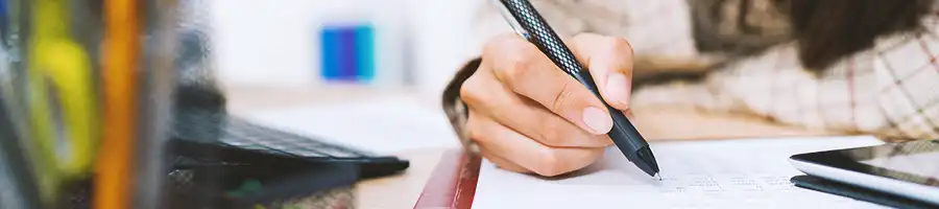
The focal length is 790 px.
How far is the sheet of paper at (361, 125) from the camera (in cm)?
61.6
